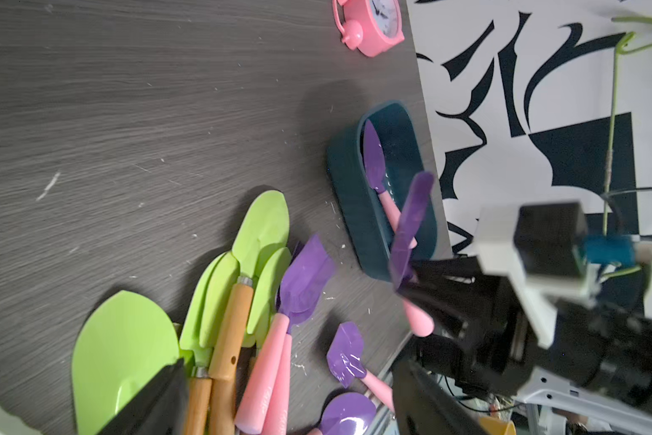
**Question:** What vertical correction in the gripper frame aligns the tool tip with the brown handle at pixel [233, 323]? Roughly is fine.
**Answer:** The TCP, moving up or down in the gripper's frame to center on the brown handle at pixel [233, 323], needs to go 10 cm down.

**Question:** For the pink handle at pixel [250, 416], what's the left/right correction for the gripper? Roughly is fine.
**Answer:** 3 cm left, approximately.

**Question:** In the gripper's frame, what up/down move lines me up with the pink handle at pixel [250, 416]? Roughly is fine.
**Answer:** In the tool frame, the vertical correction needed to align with the pink handle at pixel [250, 416] is 16 cm down.

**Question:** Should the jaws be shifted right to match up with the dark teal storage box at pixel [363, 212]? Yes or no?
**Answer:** yes

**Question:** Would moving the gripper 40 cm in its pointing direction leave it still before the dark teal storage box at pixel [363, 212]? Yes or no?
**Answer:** no

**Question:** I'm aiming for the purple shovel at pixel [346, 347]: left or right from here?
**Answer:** Right, no doubt.

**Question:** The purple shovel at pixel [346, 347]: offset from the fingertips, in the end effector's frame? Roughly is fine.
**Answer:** In gripper coordinates, the offset from the fingertips to the purple shovel at pixel [346, 347] is 8 cm right, 22 cm down and 20 cm forward.

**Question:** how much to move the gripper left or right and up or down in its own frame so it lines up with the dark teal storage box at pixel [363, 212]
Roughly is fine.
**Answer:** In the end effector's frame, pointing the fingers straight at the dark teal storage box at pixel [363, 212] calls for a shift of 10 cm right and 7 cm down.

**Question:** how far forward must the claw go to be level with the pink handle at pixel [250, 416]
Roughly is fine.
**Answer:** 8 cm along the approach axis.

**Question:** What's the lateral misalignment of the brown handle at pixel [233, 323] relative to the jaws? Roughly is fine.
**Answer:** For the brown handle at pixel [233, 323]: 5 cm left.

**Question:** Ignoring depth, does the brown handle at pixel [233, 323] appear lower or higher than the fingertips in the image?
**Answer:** In the image, the brown handle at pixel [233, 323] appears higher than the fingertips.

